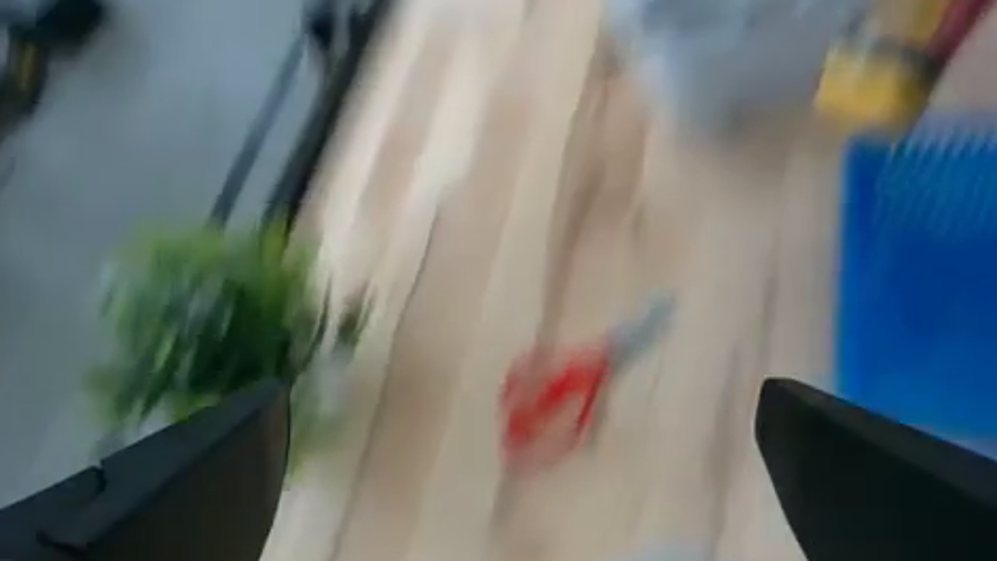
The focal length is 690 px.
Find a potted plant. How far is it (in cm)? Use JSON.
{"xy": [221, 322], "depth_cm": 35.4}
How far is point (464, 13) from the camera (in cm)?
60.6
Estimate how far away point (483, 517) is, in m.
0.385
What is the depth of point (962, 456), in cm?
7.7
